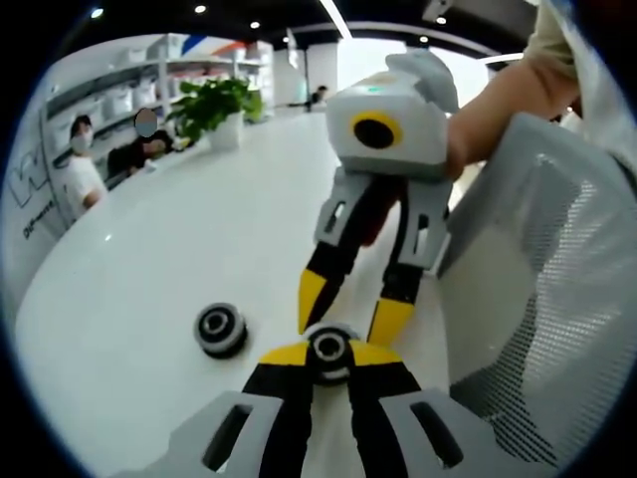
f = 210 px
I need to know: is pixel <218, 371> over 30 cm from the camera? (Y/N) N
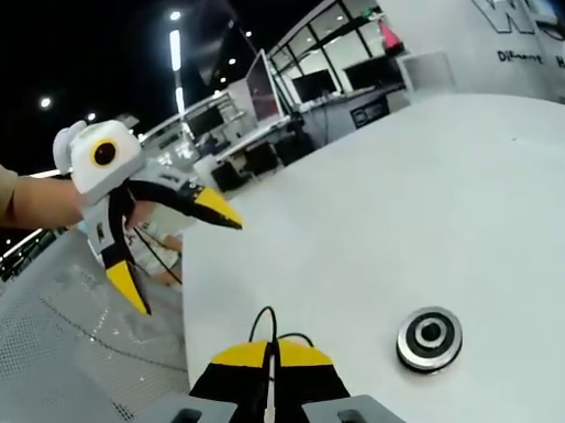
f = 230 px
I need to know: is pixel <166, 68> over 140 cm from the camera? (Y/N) Y
